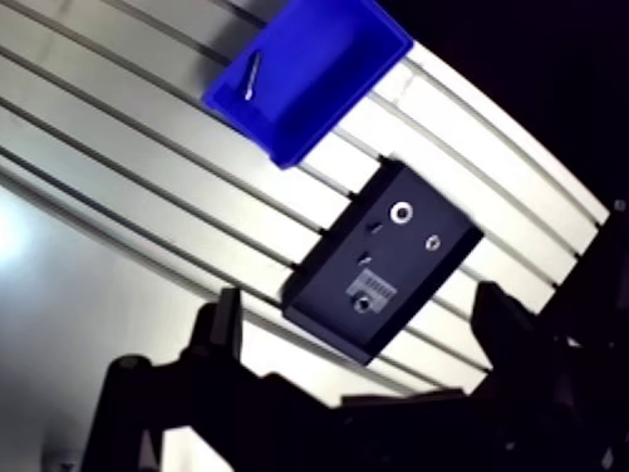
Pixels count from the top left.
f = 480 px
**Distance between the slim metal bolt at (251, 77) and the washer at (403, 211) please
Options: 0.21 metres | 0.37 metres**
0.21 metres

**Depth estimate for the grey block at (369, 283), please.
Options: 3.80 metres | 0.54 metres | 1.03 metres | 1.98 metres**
0.54 metres

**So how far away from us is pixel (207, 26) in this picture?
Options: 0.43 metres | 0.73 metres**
0.43 metres

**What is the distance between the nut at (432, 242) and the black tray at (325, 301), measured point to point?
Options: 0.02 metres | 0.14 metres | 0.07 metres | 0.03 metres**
0.14 metres

